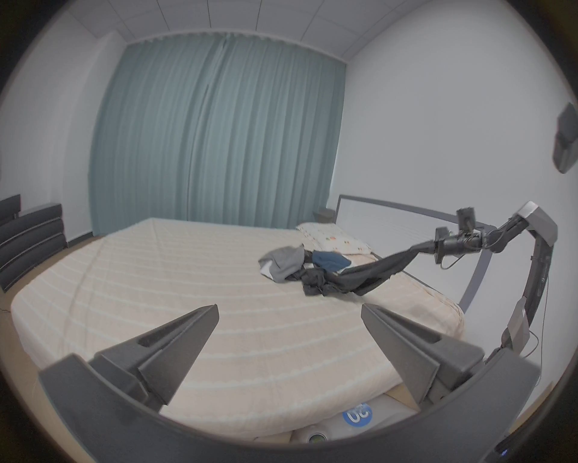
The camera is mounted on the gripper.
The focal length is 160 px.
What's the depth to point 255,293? It's roughly 561 mm from the lens.
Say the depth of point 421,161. The depth is 785 mm.
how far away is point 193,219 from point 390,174 About 1999 mm, straight-line.
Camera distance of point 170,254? It's about 696 mm away.
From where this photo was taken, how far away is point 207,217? It's roughly 1663 mm from the lens.
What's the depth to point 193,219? Approximately 1624 mm.
